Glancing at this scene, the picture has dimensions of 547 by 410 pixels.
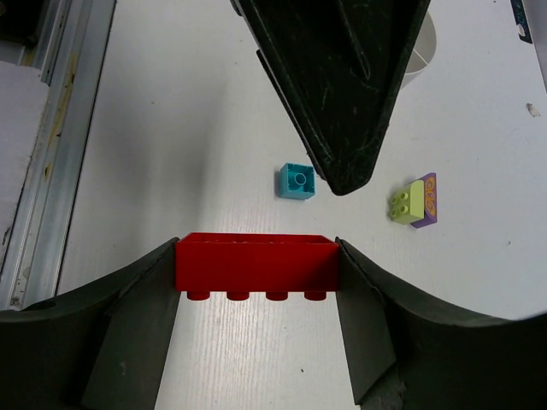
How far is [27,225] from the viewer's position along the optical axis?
277 millimetres

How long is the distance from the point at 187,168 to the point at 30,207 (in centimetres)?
13.7

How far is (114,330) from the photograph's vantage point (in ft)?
0.267

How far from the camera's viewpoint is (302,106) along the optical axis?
0.326 feet

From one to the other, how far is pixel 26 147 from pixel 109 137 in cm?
6.8

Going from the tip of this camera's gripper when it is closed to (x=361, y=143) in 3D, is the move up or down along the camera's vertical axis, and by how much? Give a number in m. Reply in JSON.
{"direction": "up", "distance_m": 0.038}

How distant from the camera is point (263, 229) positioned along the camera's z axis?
343mm

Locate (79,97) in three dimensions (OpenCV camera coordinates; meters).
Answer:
(-0.187, -0.108, 0.319)

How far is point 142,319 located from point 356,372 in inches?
2.75

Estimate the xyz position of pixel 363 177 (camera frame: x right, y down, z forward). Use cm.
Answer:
(2.9, -1.1, 10.9)

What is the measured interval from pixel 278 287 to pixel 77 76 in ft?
1.041

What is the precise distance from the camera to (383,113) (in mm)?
102

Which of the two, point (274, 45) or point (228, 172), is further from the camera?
point (228, 172)

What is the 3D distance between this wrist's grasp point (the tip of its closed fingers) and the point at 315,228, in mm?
220

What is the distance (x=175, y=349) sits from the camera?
0.936ft

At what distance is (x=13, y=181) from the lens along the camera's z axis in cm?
27.8

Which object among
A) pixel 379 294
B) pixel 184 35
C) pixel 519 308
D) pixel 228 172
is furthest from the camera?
pixel 519 308

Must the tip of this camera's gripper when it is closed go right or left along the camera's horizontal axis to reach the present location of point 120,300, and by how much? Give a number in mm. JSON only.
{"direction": "left", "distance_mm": 33}

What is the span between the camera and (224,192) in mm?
339

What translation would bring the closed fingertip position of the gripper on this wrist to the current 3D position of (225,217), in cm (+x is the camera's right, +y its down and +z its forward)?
(-4.2, -0.9, 18.3)

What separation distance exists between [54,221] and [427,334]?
0.311 metres

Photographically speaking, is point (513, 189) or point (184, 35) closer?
point (184, 35)

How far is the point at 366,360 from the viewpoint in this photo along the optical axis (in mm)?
97

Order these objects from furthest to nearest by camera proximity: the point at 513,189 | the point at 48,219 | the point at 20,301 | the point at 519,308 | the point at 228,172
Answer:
the point at 513,189 > the point at 519,308 > the point at 228,172 > the point at 48,219 > the point at 20,301

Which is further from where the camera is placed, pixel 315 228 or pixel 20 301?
pixel 315 228

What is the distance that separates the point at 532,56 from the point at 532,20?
0.084 metres

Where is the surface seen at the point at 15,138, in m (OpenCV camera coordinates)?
(-0.224, -0.062, 0.287)
